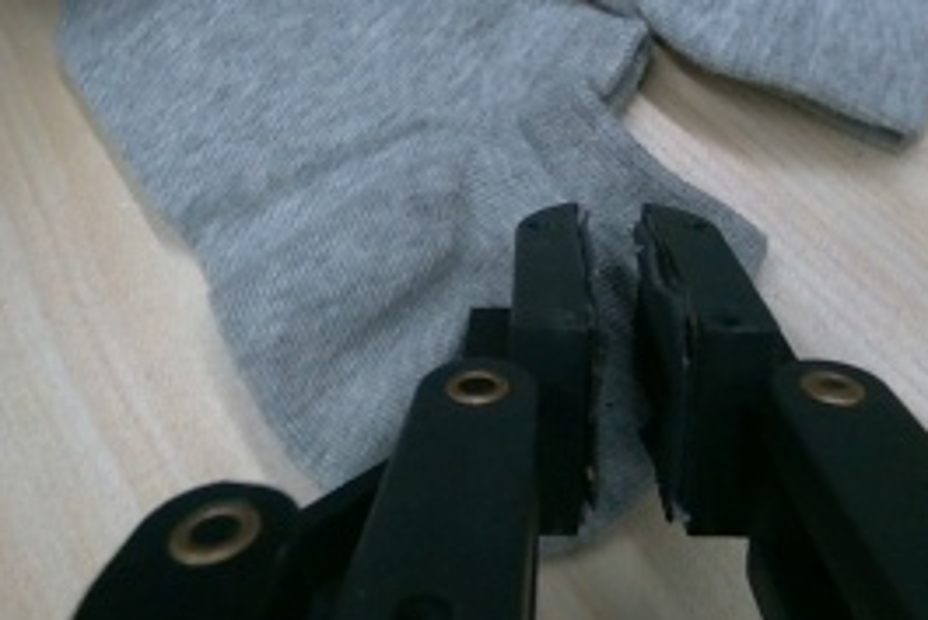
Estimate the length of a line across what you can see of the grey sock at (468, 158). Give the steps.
Physical size ≈ 7.4 cm
Edge pixels: (214, 305), (642, 58)
Apparent size = √((642 - 214)² + (305 - 58)²) = 494 px
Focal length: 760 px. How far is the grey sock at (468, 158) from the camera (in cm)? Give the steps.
Distance = focal length × physical size / apparent size = 760 × 7.4 / 494 = 11.4 cm
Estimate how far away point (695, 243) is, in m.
0.085
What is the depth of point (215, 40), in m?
0.129
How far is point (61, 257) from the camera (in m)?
0.127
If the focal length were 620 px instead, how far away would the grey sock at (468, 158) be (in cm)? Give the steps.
Distance = focal length × physical size / apparent size = 620 × 7.4 / 494 = 9.3 cm
